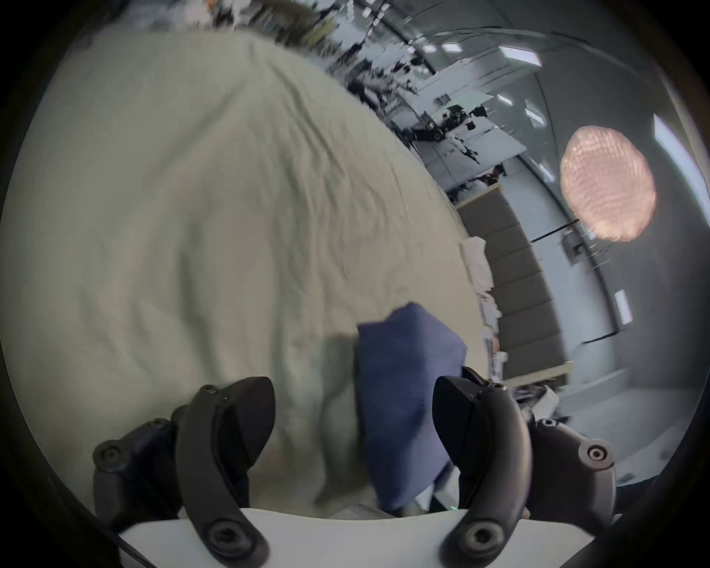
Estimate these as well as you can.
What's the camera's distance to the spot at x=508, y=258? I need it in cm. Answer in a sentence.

The spot at x=508, y=258 is at a depth of 95 cm.

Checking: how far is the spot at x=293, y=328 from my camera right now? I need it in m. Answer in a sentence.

In this image, the depth of the spot at x=293, y=328 is roughly 0.13 m.

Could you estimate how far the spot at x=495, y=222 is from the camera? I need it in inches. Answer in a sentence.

Looking through the camera, the spot at x=495, y=222 is about 41 in away.

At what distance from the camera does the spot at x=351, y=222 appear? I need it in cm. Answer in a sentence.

The z-distance from the camera to the spot at x=351, y=222 is 23 cm.

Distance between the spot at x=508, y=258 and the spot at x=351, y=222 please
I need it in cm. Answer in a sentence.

The estimated distance from the spot at x=351, y=222 to the spot at x=508, y=258 is 111 cm.

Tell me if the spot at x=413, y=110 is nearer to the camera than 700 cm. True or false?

True.

